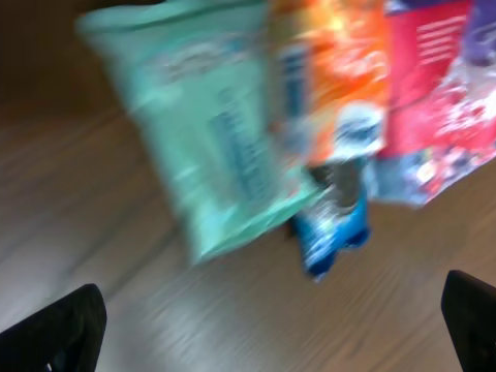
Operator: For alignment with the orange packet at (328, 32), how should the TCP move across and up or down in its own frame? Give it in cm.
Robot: 2.7 cm right; 7.1 cm up
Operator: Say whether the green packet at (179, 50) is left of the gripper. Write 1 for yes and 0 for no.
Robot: 1
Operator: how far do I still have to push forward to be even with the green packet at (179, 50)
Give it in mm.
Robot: approx. 81 mm
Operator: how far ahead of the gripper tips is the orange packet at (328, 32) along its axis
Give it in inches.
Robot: approx. 3.5 in
